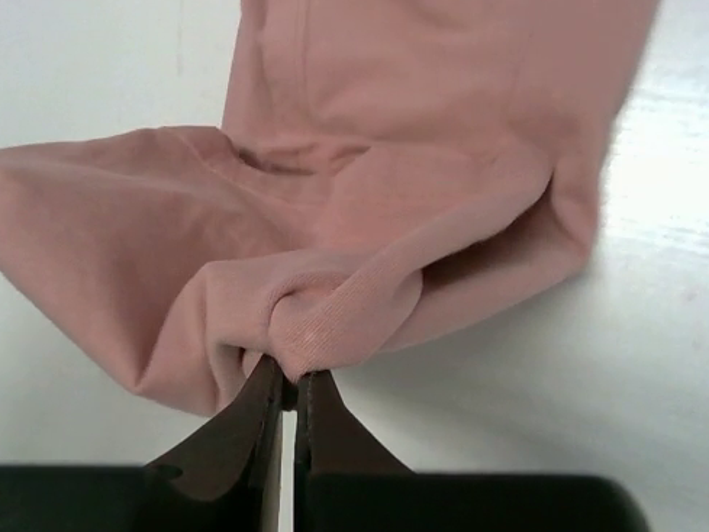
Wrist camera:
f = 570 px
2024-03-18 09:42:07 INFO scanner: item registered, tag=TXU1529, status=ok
Prompt: Is pixel x=222, y=374 more than 100 millimetres from where the picture was taken? Yes or no?
Response: yes

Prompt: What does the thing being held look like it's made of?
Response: Soft woven or knitted fabric

Prompt: Guess how far the pink cloth at x=409, y=136 is from the lens. Roughly is fine. Don't use digits.
Response: three hundred ten millimetres

Prompt: how far away is pixel x=334, y=184 from pixel x=660, y=205
Roughly is fine. Don't use digits.
Response: one hundred sixty-two millimetres

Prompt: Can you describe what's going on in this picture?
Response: A dark two-fingered gripper is pinching the edge of a piece of dusty pink fabric. The fabric is bunched into folds near the fingertips and spreads out toward the top and left. Behind it is a pale, whitish surface with a bright shine on the right.

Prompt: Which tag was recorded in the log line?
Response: TXU1529

Prompt: Estimate the distance between the camera and pixel x=334, y=184. Roughly is fine. Don't use digits.
Response: three hundred twenty-five millimetres

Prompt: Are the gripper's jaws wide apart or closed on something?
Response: They are closed, pinching the item between their tips.

